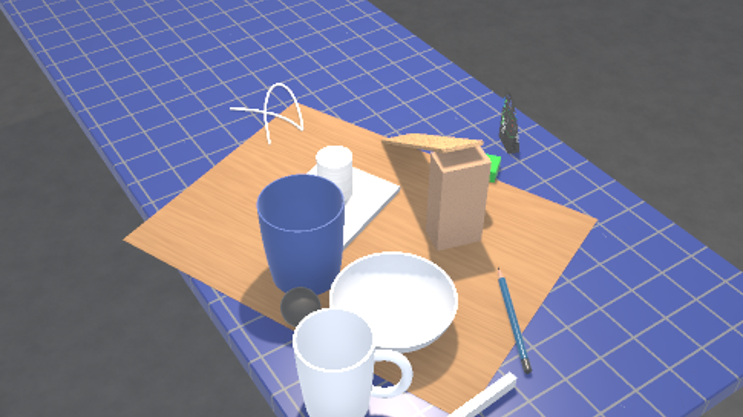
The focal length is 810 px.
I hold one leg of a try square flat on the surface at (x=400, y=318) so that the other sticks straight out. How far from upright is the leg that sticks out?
About 0°.
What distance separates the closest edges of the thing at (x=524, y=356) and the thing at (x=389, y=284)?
About 6.5 centimetres.
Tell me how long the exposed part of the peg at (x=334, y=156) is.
About 5.5 centimetres.
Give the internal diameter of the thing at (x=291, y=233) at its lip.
About 8.9 centimetres.
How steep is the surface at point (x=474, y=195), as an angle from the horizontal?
About 90°.
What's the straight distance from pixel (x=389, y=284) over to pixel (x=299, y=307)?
About 11.3 centimetres.
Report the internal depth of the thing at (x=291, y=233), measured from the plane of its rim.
About 9.8 centimetres.
